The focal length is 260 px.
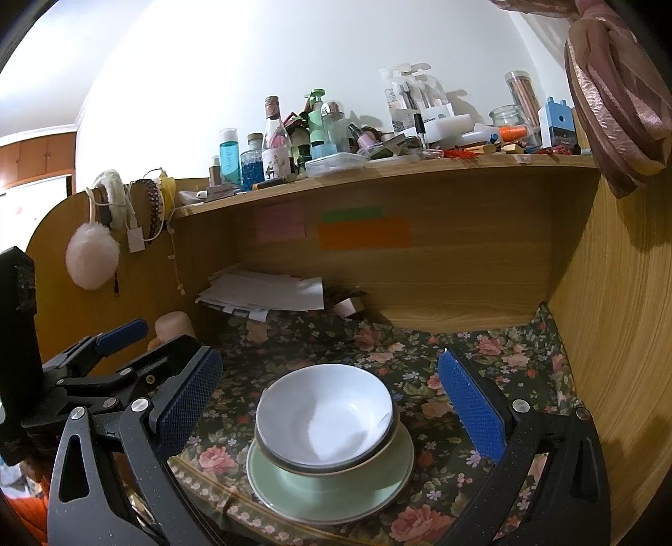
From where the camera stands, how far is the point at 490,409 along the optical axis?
0.065 meters

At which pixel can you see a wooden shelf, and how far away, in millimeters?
[378,172], 296 millimeters

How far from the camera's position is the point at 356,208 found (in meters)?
0.542

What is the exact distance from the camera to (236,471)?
25.5cm

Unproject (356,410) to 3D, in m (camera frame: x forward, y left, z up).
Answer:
(0.287, -0.033, -0.161)

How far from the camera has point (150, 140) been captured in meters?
0.770

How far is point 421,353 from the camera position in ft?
1.621

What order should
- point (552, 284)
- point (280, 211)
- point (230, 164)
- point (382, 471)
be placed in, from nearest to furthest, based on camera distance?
point (382, 471) < point (552, 284) < point (230, 164) < point (280, 211)

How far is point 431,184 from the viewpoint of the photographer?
1.517 feet

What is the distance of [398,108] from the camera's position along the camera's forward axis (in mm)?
382

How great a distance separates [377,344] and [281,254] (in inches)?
12.73

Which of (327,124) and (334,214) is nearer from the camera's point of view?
(327,124)

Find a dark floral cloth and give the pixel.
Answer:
(504, 361)

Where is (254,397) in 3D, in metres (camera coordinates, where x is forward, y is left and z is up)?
(0.408, 0.130, -0.207)

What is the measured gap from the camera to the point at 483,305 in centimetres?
48.8

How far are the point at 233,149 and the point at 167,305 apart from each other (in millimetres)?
375

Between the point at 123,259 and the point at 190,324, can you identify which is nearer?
the point at 123,259

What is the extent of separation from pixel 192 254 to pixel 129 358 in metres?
0.287

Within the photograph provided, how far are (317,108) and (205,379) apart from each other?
51.4 centimetres
